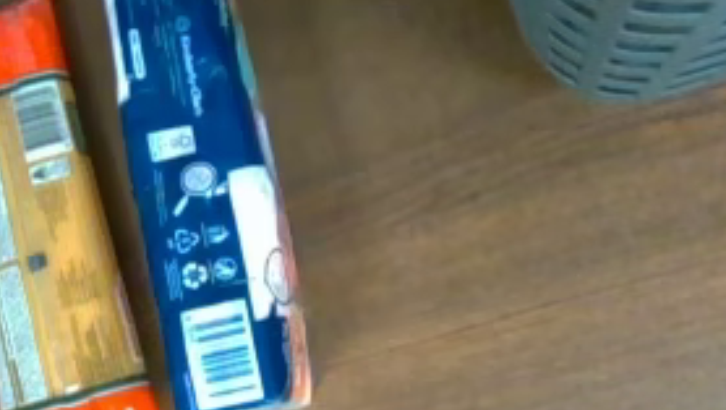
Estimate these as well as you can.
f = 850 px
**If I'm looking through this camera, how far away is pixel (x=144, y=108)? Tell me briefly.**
40.3 centimeters.

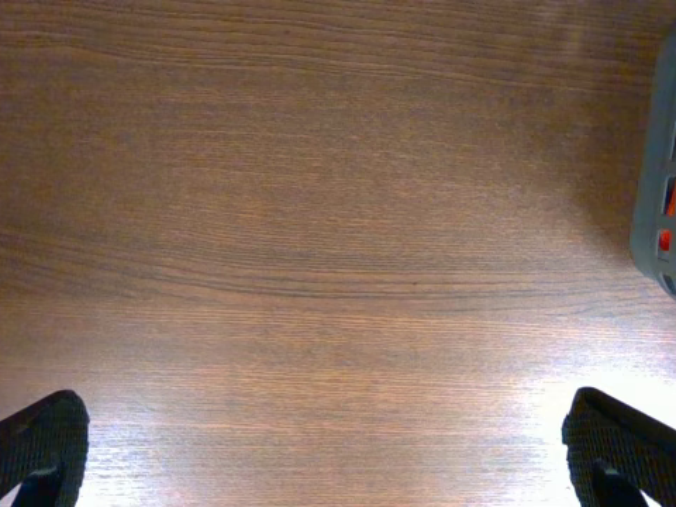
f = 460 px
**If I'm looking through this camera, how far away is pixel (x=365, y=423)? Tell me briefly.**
36.2 centimeters.

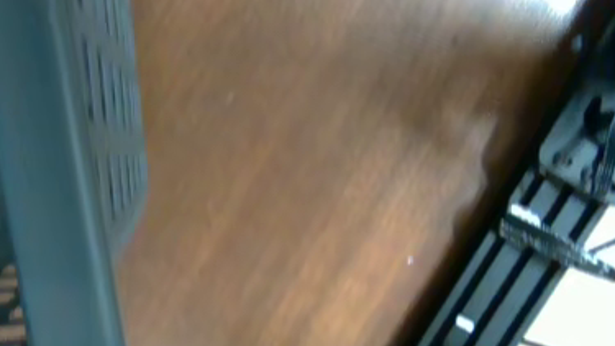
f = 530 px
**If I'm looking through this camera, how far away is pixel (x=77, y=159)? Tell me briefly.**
8.2 centimeters.

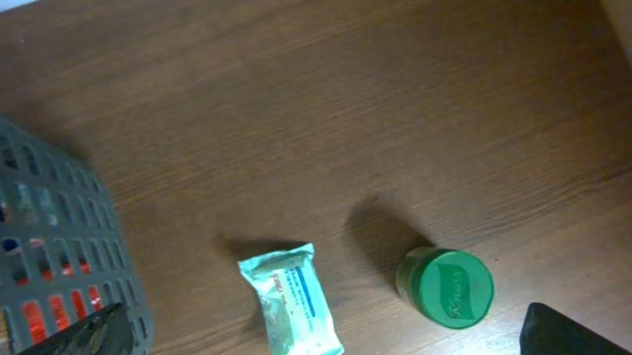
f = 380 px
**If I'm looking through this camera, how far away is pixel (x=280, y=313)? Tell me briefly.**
34.9 centimeters.

